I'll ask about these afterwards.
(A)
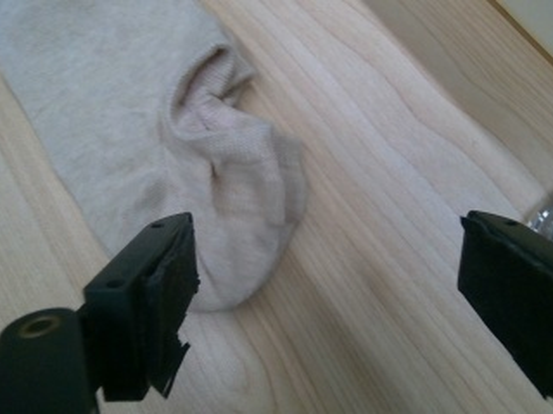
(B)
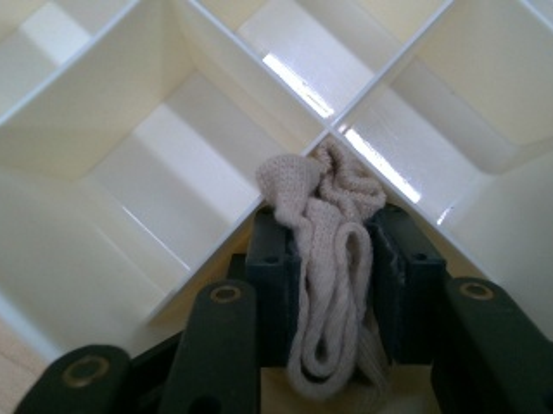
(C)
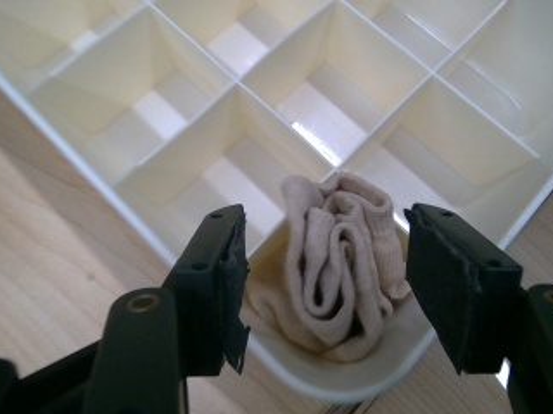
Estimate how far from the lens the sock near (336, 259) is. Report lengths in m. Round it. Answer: 0.12
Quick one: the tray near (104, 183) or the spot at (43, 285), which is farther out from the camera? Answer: spot at (43, 285)
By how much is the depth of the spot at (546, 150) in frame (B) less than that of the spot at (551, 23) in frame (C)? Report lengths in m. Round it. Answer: 0.05
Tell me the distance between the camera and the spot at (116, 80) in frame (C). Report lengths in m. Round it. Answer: 0.19
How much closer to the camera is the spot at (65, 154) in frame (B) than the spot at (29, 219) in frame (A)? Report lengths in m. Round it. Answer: 0.03
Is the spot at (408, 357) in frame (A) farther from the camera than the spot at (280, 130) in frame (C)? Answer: No.
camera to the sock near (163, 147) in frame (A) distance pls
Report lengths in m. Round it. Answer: 0.15
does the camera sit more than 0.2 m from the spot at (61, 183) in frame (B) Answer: No.
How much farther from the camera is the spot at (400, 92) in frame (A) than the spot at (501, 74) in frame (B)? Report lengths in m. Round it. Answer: 0.03
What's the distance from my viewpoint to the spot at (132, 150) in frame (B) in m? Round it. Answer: 0.14
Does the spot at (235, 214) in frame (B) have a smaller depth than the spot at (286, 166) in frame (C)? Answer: Yes.
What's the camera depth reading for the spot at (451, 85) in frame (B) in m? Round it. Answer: 0.14
